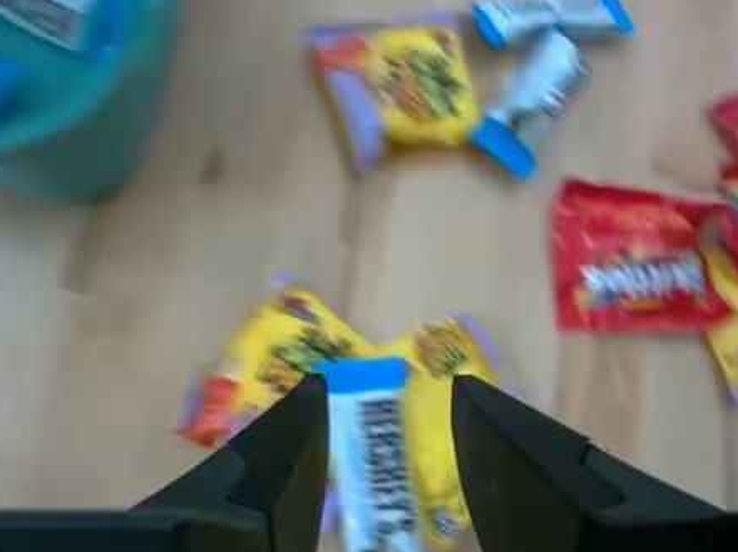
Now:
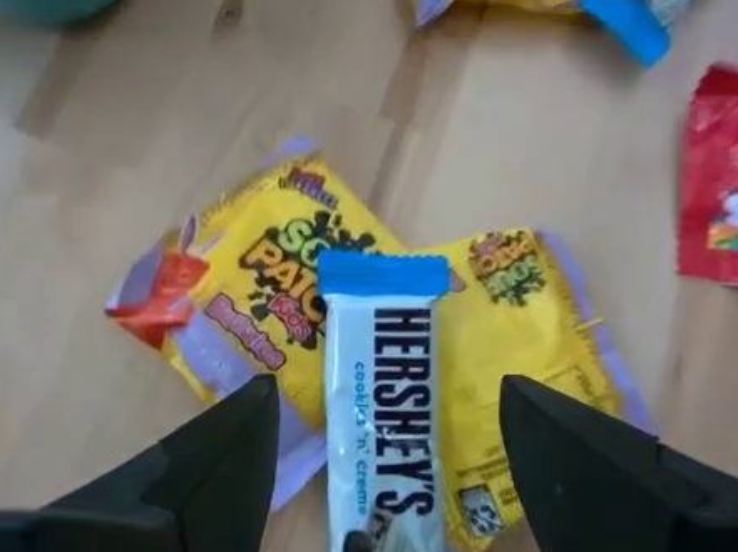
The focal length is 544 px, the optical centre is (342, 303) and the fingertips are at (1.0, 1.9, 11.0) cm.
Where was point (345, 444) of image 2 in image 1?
[351, 494]
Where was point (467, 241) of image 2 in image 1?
[412, 334]
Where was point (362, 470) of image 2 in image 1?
[365, 510]
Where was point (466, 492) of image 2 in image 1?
[434, 511]
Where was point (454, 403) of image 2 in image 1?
[420, 455]
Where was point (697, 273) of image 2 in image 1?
[569, 328]
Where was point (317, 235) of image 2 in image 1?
[310, 347]
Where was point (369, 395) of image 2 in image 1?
[362, 461]
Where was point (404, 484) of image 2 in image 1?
[393, 514]
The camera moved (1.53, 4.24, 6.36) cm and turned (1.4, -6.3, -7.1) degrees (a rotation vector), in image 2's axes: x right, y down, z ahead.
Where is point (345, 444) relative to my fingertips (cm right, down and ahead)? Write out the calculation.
Match in image 1: (351, 494)
Lens distortion: small
Without the rotation = (351, 494) rotated by (-1.4, 6.3, 7.1) degrees = (386, 514)
Parallax in y = 514 - 444 = 70 px
Pixels from centre = 514 - 303 = 211 px
Depth = (focal length * move down - pixels from centre * move ahead) / parallax = (544 * 4.24 - 211 * 6.36) / 70 = (2306.56 - 1341.96) / 70 = 964.6 / 70 = 13.8 cm
Right of the camera = (x - centre x) * depth / focal length = (345 - 342) * 13.8 / 544 = 0.1 cm
Down from the camera = (y - centre y) * depth / focal length = (444 - 303) * 13.8 / 544 = 3.6 cm
From the fingertips = (right, down, depth) - fingertips = (0.1, 3.6, 13.8) - (1.0, 1.9, 11.0) = (-0.9, 1.7, 2.8) cm
Between the fingers? no
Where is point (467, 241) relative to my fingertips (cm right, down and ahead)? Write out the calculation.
Match in image 1: (412, 334)
Lens distortion: small
Without the rotation = (412, 334) rotated by (-1.4, 6.3, 7.1) degrees = (469, 360)
Parallax in y = 360 - 241 = 119 px
Pixels from centre = 360 - 303 = 57 px
Depth = (focal length * move down - pixels from centre * move ahead) / parallax = (544 * 4.24 - 57 * 6.36) / 119 = (2306.56 - 362.52) / 119 = 1944.04 / 119 = 16.3 cm
Right of the camera = (x - centre x) * depth / focal length = (467 - 342) * 16.3 / 544 = 3.7 cm
Down from the camera = (y - centre y) * depth / focal length = (241 - 303) * 16.3 / 544 = -1.9 cm
From the fingertips = (right, down, depth) - fingertips = (3.7, -1.9, 16.3) - (1.0, 1.9, 11.0) = (2.7, -3.8, 5.3) cm
Between the fingers? no
